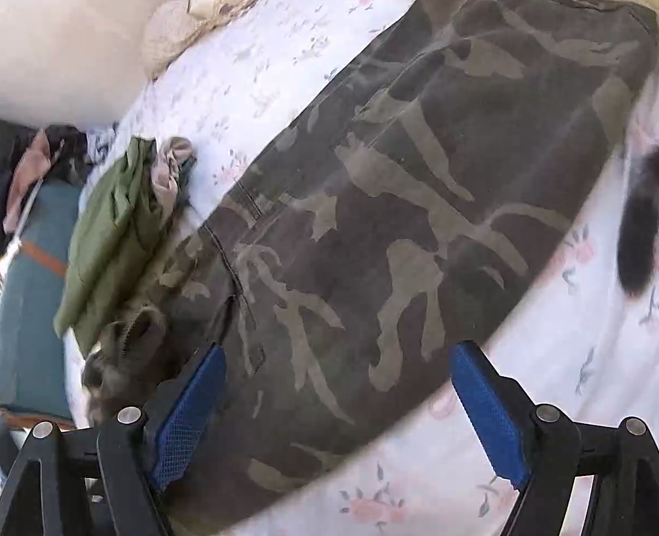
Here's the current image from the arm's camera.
Q: what depth is the surface at (223, 262) at
A: Around 0.298 metres
Q: what depth is the surface at (468, 202) at
A: Around 0.177 metres
Q: what depth is the surface at (214, 163) at
A: Around 0.376 metres
Q: what depth is the surface at (540, 173) at
A: Around 0.155 metres
Q: what depth is the surface at (360, 180) at
A: Around 0.227 metres
Q: what depth is the surface at (503, 88) at
A: Around 0.178 metres
Q: What's the z-distance of the surface at (532, 259) from the camera?
A: Around 0.147 metres
Q: For the log: distance between the surface at (223, 262) and the surface at (532, 259)?
A: Around 0.249 metres
